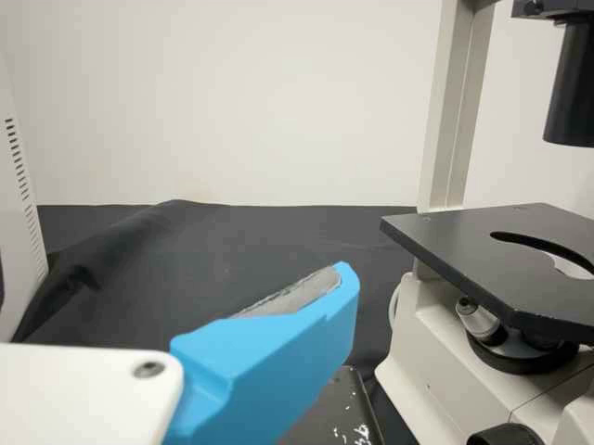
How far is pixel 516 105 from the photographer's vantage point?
1.004m

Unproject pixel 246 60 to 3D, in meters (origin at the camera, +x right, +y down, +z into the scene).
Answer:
(-0.128, -0.401, 1.011)

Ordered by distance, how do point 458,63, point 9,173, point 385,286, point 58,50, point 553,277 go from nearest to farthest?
point 553,277 → point 458,63 → point 9,173 → point 385,286 → point 58,50

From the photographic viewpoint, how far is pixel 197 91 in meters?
1.045

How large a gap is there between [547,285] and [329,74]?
0.859 meters

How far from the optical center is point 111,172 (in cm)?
113.0

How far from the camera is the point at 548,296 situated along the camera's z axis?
0.251 m

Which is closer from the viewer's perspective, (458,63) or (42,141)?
(458,63)

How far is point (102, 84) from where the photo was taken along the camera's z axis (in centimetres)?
104.8

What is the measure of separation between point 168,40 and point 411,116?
63.9cm

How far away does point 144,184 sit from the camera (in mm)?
1140

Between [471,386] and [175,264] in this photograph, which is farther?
[175,264]

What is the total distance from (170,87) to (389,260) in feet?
2.315

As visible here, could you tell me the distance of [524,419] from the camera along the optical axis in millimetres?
281

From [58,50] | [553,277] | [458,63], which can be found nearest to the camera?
[553,277]

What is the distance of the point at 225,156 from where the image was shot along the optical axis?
110.2cm

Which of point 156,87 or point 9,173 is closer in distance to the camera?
point 9,173

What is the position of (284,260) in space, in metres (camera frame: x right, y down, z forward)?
(-0.026, 0.076, 0.795)

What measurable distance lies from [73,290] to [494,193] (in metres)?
0.995

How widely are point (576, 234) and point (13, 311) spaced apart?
651 millimetres

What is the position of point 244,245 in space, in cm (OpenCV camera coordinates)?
(-11.4, 5.1, 86.2)

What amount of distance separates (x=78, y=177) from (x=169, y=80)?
0.383 metres

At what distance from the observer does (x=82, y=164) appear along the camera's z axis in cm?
112.3
